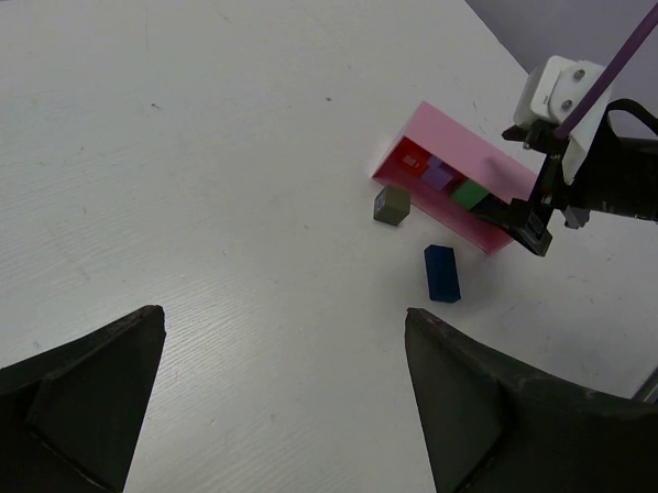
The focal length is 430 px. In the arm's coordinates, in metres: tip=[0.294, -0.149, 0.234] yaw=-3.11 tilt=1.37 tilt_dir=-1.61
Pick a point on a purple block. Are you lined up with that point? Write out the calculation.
Purple block: at (436, 174)
Spot straight below the gripper: (199, 413)
Gap right in the picture: about 0.229 m
Gap up in the picture: about 0.262 m
Picture right, in the arm's axes = (cos(yaw), sin(yaw)) = (cos(-3.11), sin(-3.11)) = (-1.000, -0.032)
Picture up, in the arm's axes = (-sin(yaw), cos(yaw)) = (0.032, -1.000)
Move = gap right * picture right + gap up * picture up = 0.229 * (-1.000, -0.032) + 0.262 * (0.032, -1.000) = (-0.221, -0.269) m
Target = tip + move = (0.294, -0.149) + (-0.221, -0.269) = (0.073, -0.418) m
Distance to move = sqrt((-0.221)^2 + (-0.269)^2) = 0.348 m
Lined up (within 0.02 m)? 0.348 >= 0.02, so no
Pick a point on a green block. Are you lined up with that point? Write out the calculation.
Green block: at (469, 195)
Spot straight below the gripper: (199, 413)
Gap right in the picture: about 0.269 m
Gap up in the picture: about 0.242 m
Picture right, in the arm's axes = (cos(yaw), sin(yaw)) = (cos(-3.11), sin(-3.11)) = (-1.000, -0.032)
Picture up, in the arm's axes = (-sin(yaw), cos(yaw)) = (0.032, -1.000)
Move = gap right * picture right + gap up * picture up = 0.269 * (-1.000, -0.032) + 0.242 * (0.032, -1.000) = (-0.261, -0.251) m
Target = tip + move = (0.294, -0.149) + (-0.261, -0.251) = (0.033, -0.400) m
Distance to move = sqrt((-0.261)^2 + (-0.251)^2) = 0.362 m
Lined up (within 0.02 m)? 0.362 >= 0.02, so no
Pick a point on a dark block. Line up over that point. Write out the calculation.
Dark block: at (442, 274)
Spot straight below the gripper: (199, 413)
Gap right in the picture: about 0.234 m
Gap up in the picture: about 0.148 m
Picture right, in the arm's axes = (cos(yaw), sin(yaw)) = (cos(-3.11), sin(-3.11)) = (-1.000, -0.032)
Picture up, in the arm's axes = (-sin(yaw), cos(yaw)) = (0.032, -1.000)
Move = gap right * picture right + gap up * picture up = 0.234 * (-1.000, -0.032) + 0.148 * (0.032, -1.000) = (-0.229, -0.155) m
Target = tip + move = (0.294, -0.149) + (-0.229, -0.155) = (0.065, -0.304) m
Distance to move = sqrt((-0.229)^2 + (-0.155)^2) = 0.277 m
Already lined up (within 0.02 m)? 0.277 >= 0.02, so no
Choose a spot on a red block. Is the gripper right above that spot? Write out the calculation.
Red block: at (407, 165)
Spot straight below the gripper: (199, 413)
Gap right in the picture: about 0.200 m
Gap up in the picture: about 0.274 m
Picture right, in the arm's axes = (cos(yaw), sin(yaw)) = (cos(-3.11), sin(-3.11)) = (-1.000, -0.032)
Picture up, in the arm's axes = (-sin(yaw), cos(yaw)) = (0.032, -1.000)
Move = gap right * picture right + gap up * picture up = 0.200 * (-1.000, -0.032) + 0.274 * (0.032, -1.000) = (-0.191, -0.280) m
Target = tip + move = (0.294, -0.149) + (-0.191, -0.280) = (0.103, -0.429) m
Distance to move = sqrt((-0.191)^2 + (-0.280)^2) = 0.339 m
Lined up (within 0.02 m)? 0.339 >= 0.02, so no
